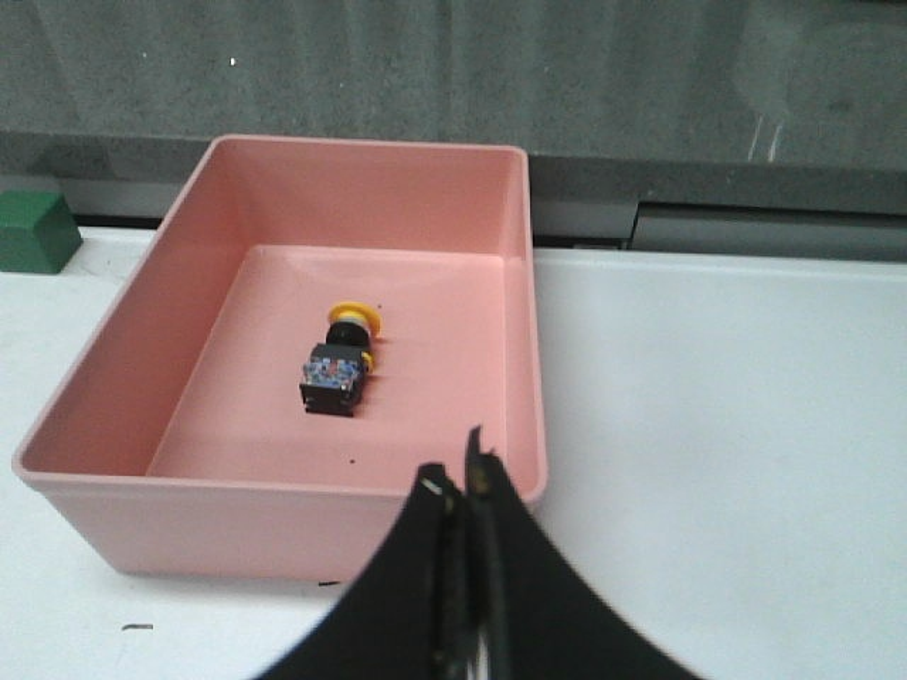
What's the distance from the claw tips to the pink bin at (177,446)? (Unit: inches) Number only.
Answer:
14.4
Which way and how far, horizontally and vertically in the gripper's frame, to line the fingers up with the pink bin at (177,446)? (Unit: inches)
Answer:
left: 6.8 and down: 6.0
